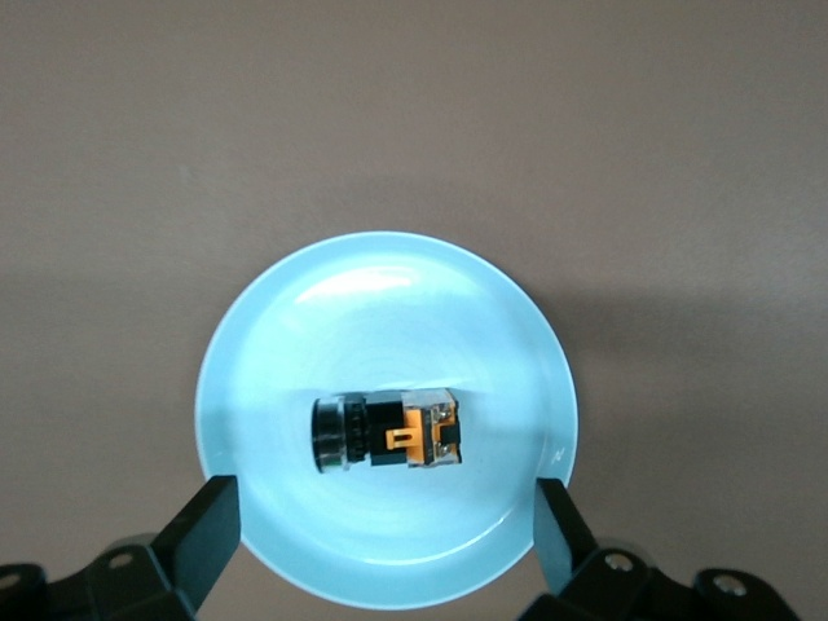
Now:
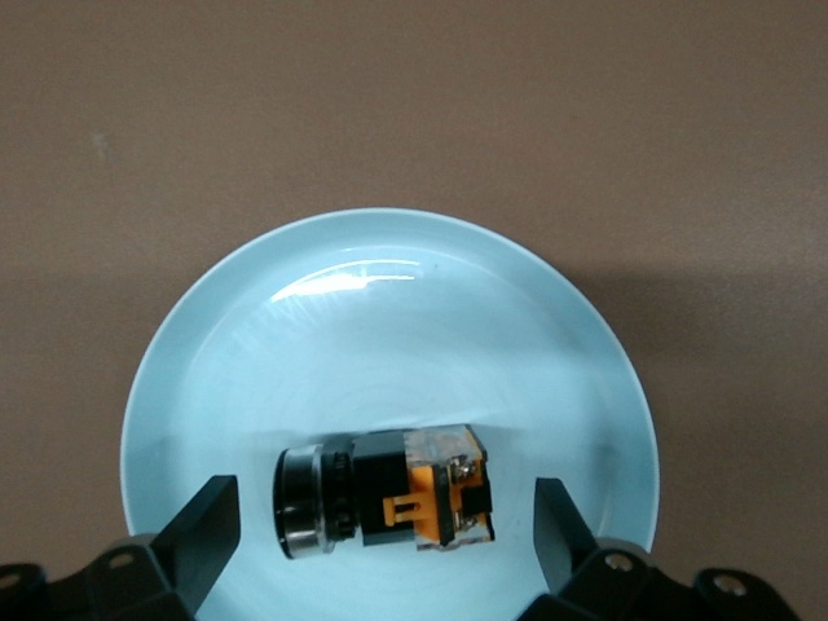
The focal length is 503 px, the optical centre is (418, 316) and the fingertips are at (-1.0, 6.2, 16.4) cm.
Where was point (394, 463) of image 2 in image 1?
[395, 407]
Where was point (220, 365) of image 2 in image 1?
[268, 340]
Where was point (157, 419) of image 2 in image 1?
[222, 378]
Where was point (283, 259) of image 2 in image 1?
[319, 265]
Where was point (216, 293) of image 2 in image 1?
[270, 287]
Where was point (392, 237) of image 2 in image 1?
[398, 252]
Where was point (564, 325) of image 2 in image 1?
[519, 321]
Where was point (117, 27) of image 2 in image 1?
[199, 87]
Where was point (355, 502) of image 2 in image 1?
[366, 434]
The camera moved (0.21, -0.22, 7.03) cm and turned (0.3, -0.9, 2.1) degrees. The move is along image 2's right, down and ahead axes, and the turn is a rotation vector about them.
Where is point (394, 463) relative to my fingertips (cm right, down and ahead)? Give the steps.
Same point in image 1: (395, 407)
Lens distortion: small
Corrected for the turn = (395, 407) rotated by (-0.3, 0.9, -2.1) degrees = (406, 410)
Shift in y = 410 - 463 = -53 px
Pixels from centre = 410 - 316 = 94 px
Depth = (focal length * move down - pixels from centre * move ahead) / shift = (503 * (-0.22) - 94 * 7.03) / (-53) = (-110.66 - 660.82) / (-53) = -771.48 / (-53) = 14.6 cm
Right of the camera = (x - centre x) * depth / focal length = (394 - 418) * 14.6 / 503 = -0.7 cm
Down from the camera = (y - centre y) * depth / focal length = (463 - 316) * 14.6 / 503 = 4.3 cm
From the fingertips = (right, down, depth) - fingertips = (-0.7, 4.3, 14.6) - (-1.0, 6.2, 16.4) = (0.3, -1.9, -1.8) cm
Between the fingers? no
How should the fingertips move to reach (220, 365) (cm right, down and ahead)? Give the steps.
Same point in image 1: (268, 340)
Lens distortion: small
Corrected for the turn = (268, 340) rotated by (-0.3, 0.9, -2.1) degrees = (278, 348)
Shift in x = 278 - 220 = 58 px
Pixels from centre = 278 - 418 = -140 px
Depth = (focal length * move right - pixels from centre * move ahead) / shift = (503 * 0.21 - (-140) * 7.03) / 58 = (105.63 - (-984.2)) / 58 = 1089.83 / 58 = 18.8 cm
Right of the camera = (x - centre x) * depth / focal length = (220 - 418) * 18.8 / 503 = -7.4 cm
Down from the camera = (y - centre y) * depth / focal length = (365 - 316) * 18.8 / 503 = 1.8 cm
From the fingertips = (right, down, depth) - fingertips = (-7.4, 1.8, 18.8) - (-1.0, 6.2, 16.4) = (-6.4, -4.4, 2.4) cm
Between the fingers? no
